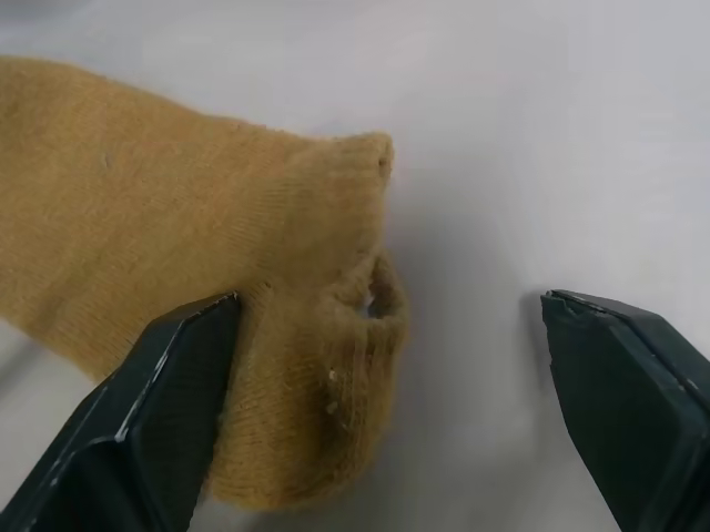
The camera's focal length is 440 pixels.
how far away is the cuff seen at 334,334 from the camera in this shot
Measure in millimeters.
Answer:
Roughly 82 mm.
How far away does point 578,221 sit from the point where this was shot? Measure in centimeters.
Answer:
It's about 12.0 cm away.
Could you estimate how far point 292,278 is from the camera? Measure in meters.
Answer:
It's about 0.095 m away.
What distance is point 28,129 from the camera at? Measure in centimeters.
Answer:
About 12.3 cm.
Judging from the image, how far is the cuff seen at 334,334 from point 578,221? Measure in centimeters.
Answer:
8.1 cm
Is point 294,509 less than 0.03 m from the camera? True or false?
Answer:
false
